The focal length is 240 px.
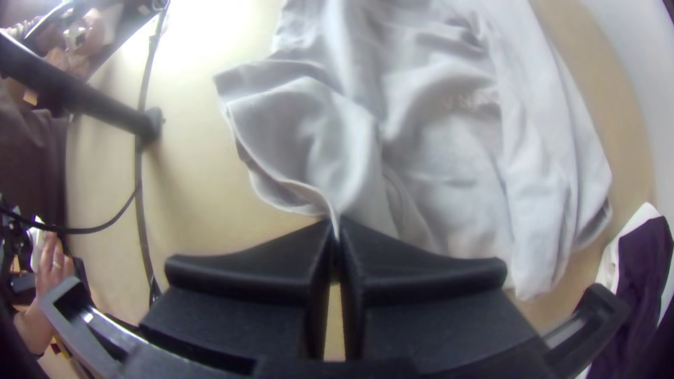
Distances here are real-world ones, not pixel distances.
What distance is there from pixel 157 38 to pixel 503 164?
46.2 cm

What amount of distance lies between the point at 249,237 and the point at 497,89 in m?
0.235

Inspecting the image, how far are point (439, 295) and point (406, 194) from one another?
0.117 meters

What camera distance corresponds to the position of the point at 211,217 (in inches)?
7.52

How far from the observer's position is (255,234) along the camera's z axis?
0.600 ft

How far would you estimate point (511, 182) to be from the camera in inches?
5.30

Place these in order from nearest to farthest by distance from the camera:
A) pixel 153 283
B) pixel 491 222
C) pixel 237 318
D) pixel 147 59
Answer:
pixel 237 318 → pixel 491 222 → pixel 153 283 → pixel 147 59

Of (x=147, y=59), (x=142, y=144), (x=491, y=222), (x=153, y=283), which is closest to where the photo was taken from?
(x=491, y=222)

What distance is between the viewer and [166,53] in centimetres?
24.9

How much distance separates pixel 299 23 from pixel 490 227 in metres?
0.220

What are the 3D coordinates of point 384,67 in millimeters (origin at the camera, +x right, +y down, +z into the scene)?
(38, -77, 185)

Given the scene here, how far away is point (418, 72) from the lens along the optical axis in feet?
0.586

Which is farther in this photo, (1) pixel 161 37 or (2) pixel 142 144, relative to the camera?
(1) pixel 161 37

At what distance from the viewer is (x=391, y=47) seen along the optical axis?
0.190 meters

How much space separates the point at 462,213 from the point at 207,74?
275 millimetres

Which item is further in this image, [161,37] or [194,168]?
[161,37]

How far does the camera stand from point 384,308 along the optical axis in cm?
3.9

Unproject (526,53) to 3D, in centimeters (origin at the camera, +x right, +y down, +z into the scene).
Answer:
(17.1, -9.7, 15.2)

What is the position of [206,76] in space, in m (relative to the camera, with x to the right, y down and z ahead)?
(-0.143, -0.093, 0.225)

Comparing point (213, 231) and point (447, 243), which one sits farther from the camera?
point (213, 231)

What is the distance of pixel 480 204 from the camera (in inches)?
5.79

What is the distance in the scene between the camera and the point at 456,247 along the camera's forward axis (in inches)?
5.70

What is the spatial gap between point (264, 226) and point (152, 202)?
14.7cm
